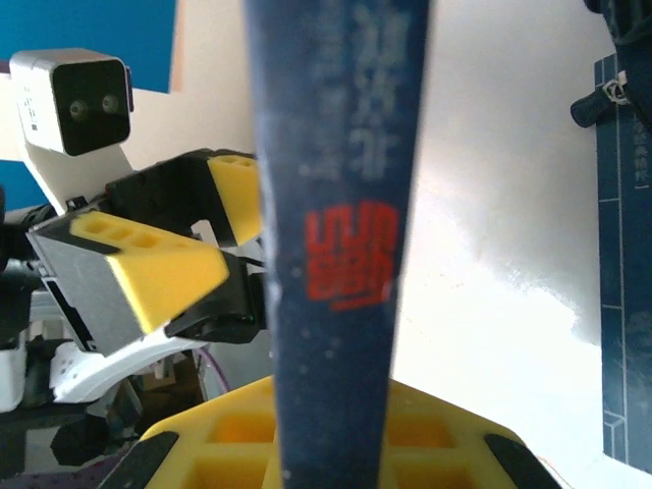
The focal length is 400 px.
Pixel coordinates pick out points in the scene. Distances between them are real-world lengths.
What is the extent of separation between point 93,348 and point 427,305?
21.8 cm

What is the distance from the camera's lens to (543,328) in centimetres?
21.8

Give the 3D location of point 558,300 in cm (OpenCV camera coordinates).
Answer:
(12.6, 3.0, 21.1)

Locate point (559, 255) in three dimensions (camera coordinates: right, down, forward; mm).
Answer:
(126, 7, 210)

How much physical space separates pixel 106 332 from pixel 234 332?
0.758ft

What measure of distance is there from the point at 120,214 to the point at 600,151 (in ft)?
0.797

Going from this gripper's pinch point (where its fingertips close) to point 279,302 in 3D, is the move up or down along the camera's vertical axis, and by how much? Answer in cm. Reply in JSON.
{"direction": "up", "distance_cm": 2.7}

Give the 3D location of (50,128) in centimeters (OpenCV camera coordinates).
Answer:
(-12.2, -5.1, 17.7)

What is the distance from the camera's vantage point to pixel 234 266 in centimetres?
39.7

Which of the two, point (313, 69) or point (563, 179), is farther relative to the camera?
point (563, 179)

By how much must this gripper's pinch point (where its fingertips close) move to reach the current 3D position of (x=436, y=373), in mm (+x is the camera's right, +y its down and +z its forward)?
(81, 61, 196)

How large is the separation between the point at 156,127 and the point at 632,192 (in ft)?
1.913

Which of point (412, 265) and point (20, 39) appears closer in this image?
point (412, 265)

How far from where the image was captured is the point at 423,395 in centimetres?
7.5

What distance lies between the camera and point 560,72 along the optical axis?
0.209 meters

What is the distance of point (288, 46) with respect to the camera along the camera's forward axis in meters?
0.037

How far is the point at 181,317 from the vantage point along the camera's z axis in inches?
14.39

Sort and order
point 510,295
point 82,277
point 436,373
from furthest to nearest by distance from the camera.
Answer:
point 436,373 > point 510,295 > point 82,277

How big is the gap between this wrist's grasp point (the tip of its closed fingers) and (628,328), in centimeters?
16.0

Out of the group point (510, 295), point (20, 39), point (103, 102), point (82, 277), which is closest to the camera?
point (82, 277)

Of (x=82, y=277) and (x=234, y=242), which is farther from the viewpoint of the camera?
(x=234, y=242)

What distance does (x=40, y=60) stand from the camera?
0.168 meters

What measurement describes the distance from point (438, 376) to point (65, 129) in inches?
10.72

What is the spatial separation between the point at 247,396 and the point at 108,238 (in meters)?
0.110

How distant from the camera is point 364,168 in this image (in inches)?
1.64

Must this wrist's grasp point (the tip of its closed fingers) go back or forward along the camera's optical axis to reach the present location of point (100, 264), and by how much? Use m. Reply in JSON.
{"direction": "forward", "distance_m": 0.051}

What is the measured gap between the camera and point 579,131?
0.201 metres
